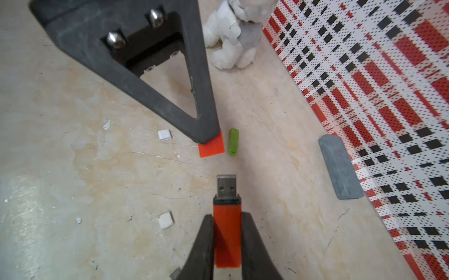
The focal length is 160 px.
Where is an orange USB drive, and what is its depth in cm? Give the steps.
Pixel: (226, 199)
Opposite edges: (214, 221), (241, 221)
Apparent span = 241 - 214 = 27 px
Actual span ≈ 1.5 cm
Distance from the camera = focal length · actual span / apparent span = 160 · 1.5 / 27 = 8.9 cm
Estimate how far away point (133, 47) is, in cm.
7.9
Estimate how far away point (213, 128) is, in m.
0.095
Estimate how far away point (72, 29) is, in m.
0.063
